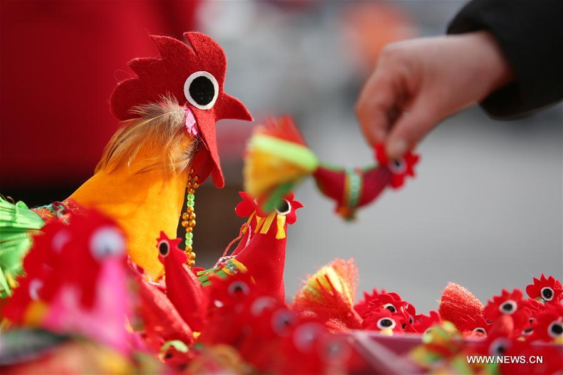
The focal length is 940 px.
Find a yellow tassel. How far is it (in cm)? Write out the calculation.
Location: (275, 164)
Edge pixels: (243, 170), (314, 155)
Size in pixels = √((314 - 243)² + (170 - 155)²) = 73 px
Real size ≈ 4.0 cm
Depth = focal length · real size / size in pixels = 940 · 4.0 / 73 = 51.5 cm
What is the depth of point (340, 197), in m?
0.537
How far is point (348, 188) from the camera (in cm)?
53.6
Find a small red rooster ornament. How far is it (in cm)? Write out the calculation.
Location: (300, 162)
Edge pixels: (245, 159), (403, 184)
Size in pixels = √((403 - 245)² + (184 - 159)²) = 160 px
Real size ≈ 9.1 cm
Depth = focal length · real size / size in pixels = 940 · 9.1 / 160 = 53.5 cm
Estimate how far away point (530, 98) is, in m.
0.580
